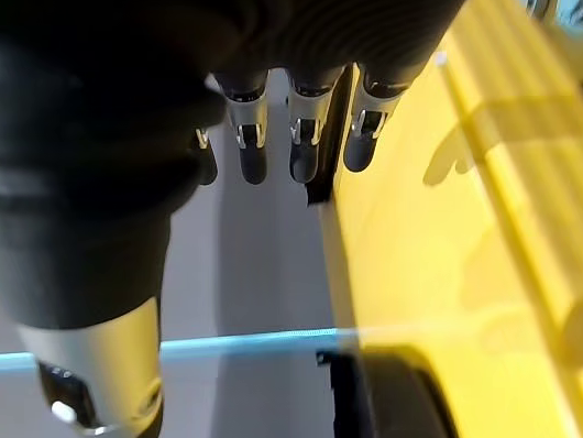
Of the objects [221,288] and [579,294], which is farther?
[221,288]

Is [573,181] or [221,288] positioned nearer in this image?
[573,181]

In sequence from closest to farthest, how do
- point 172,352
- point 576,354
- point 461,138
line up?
point 576,354 → point 461,138 → point 172,352

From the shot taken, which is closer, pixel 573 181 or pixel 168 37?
pixel 168 37

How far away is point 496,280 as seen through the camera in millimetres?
183

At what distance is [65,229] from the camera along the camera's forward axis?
5.1cm

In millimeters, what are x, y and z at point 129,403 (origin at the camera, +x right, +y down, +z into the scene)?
(-41, 47, 80)

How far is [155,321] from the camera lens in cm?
8.2

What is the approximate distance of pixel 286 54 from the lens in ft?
0.26

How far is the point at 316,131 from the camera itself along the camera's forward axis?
151mm

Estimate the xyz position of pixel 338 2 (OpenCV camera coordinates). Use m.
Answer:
(0.008, -0.040, 0.062)

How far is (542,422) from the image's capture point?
0.15m

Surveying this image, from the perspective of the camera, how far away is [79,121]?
1.75 inches

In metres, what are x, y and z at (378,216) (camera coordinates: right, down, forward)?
(0.090, -0.003, 0.348)

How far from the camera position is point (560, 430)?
14.5 centimetres

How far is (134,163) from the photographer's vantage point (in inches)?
2.00

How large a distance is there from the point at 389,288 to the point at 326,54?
28.4 centimetres

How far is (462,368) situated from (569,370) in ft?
0.21

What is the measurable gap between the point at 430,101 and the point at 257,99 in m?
0.16

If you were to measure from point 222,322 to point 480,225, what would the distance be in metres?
0.76

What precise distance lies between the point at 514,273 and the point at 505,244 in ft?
0.05

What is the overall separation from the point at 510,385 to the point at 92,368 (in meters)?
0.19

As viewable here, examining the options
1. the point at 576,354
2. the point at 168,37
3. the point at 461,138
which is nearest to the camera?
the point at 168,37
